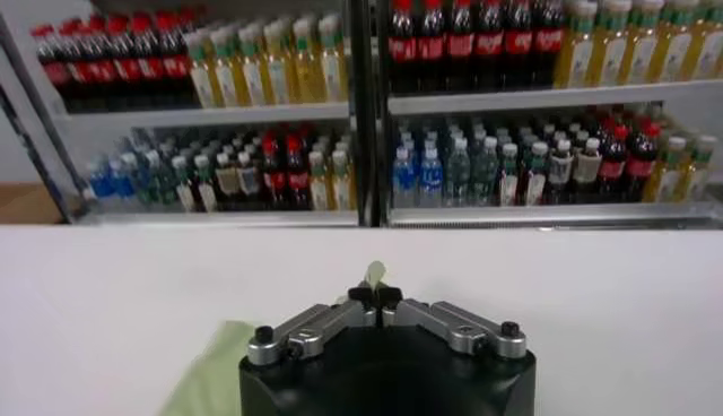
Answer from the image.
farther of pixel (583,63) and pixel (624,258) = pixel (583,63)
farther of pixel (83,285) and pixel (653,60) = pixel (653,60)
range to pixel (435,132) = 116.9 centimetres
viewer distance to pixel (392,153) = 112.4 centimetres
pixel (682,94) depth value = 90.8 centimetres
pixel (435,132)–pixel (583,63) distance = 42.4 centimetres
